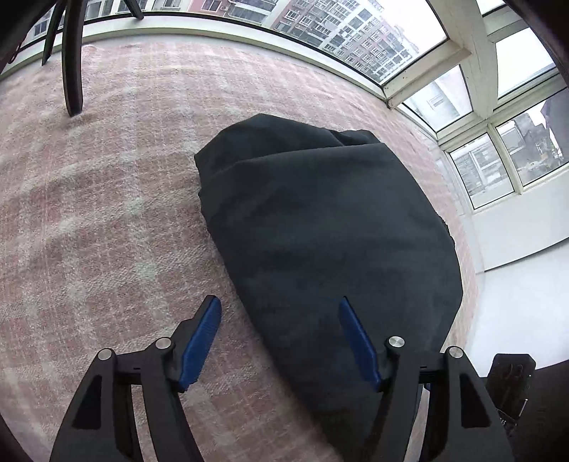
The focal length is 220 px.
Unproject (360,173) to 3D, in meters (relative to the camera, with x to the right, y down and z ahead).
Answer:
(0.065, -0.055, 0.167)

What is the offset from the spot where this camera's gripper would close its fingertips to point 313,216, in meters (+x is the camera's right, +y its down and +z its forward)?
(0.020, -0.049, 0.002)

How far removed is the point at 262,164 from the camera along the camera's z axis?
120 millimetres

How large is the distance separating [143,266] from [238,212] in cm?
6.2

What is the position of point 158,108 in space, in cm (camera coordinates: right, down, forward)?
(-9.7, -10.4, 12.9)

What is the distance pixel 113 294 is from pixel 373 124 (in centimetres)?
44.0

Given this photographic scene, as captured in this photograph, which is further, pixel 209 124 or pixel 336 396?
pixel 209 124

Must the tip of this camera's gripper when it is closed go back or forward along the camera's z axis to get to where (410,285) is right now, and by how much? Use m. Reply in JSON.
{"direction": "forward", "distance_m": 0.028}

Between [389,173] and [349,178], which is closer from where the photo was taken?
[349,178]

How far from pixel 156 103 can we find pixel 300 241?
157mm

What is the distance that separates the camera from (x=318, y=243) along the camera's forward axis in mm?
129

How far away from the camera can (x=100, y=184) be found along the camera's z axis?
0.097 meters

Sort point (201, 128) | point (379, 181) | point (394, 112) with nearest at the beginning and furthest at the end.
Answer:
1. point (201, 128)
2. point (379, 181)
3. point (394, 112)

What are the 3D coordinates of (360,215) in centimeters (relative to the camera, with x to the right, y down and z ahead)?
(5.7, -1.8, 15.0)

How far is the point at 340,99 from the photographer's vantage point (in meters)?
0.303

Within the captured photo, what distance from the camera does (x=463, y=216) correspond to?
688 millimetres

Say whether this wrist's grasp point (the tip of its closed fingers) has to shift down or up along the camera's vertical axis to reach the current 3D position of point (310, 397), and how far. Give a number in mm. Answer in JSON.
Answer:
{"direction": "down", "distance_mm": 69}

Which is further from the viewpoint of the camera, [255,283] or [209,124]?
[209,124]

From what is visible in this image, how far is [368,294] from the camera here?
0.452 ft

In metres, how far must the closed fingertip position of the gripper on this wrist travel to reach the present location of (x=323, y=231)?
0.048

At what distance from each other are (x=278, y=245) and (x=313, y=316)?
47mm

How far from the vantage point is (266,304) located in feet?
0.395

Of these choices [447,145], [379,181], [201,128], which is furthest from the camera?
[447,145]

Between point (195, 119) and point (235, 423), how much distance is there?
219 millimetres

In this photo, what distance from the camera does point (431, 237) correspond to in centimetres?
20.3

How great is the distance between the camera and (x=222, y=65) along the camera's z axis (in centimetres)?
18.1

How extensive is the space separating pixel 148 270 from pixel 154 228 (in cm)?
2.4
